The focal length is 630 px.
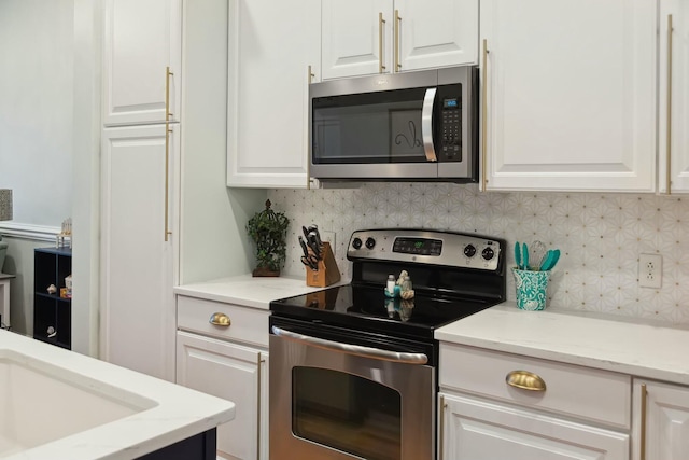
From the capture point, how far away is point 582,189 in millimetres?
1938

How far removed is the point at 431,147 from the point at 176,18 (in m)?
1.31

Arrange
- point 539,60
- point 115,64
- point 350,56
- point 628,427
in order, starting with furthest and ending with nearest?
1. point 115,64
2. point 350,56
3. point 539,60
4. point 628,427

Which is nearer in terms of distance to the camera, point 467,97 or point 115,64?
point 467,97

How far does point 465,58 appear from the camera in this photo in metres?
2.15

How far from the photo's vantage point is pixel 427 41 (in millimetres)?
2230

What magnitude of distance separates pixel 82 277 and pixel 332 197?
1270 mm

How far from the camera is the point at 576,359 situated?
1.67m

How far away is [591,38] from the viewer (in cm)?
191

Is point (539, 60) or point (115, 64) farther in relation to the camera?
point (115, 64)

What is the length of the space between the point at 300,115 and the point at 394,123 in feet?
1.61

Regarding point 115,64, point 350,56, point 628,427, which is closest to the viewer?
point 628,427

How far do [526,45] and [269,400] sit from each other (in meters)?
1.54

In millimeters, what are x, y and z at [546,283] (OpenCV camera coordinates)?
(712, 190, 2209)

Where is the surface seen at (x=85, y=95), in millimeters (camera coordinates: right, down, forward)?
(-1235, -642, 2988)

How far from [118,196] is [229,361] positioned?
99cm

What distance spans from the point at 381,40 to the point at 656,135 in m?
1.02

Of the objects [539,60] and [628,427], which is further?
[539,60]

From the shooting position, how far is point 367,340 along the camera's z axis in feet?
6.73

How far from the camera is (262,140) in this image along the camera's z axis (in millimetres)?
2738

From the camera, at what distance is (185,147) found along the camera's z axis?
269 cm

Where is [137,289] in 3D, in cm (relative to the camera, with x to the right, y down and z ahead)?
(-94, 27, 286)

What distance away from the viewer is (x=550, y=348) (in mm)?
1727
